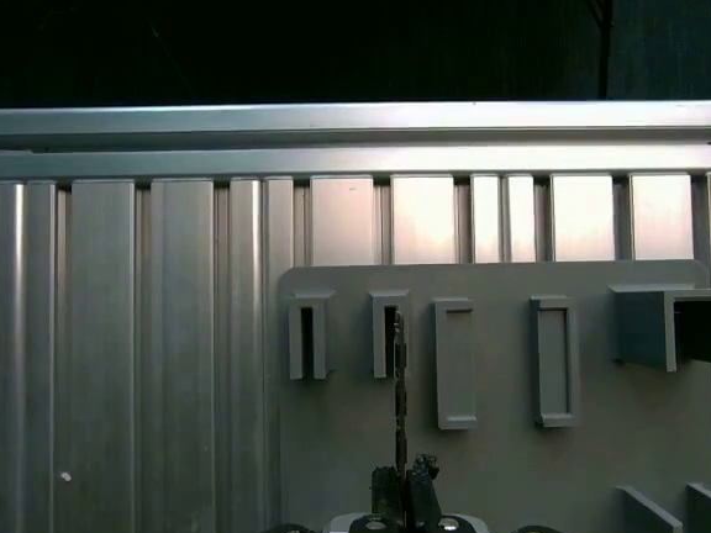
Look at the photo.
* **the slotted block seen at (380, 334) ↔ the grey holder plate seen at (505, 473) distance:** 9.2 centimeters.
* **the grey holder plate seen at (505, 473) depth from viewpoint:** 22.6 centimeters.
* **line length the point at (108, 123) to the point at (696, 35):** 134.0 centimeters.
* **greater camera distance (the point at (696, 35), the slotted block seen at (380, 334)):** The point at (696, 35).
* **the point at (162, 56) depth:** 111.0 centimeters.
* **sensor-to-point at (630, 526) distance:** 21.6 centimeters.
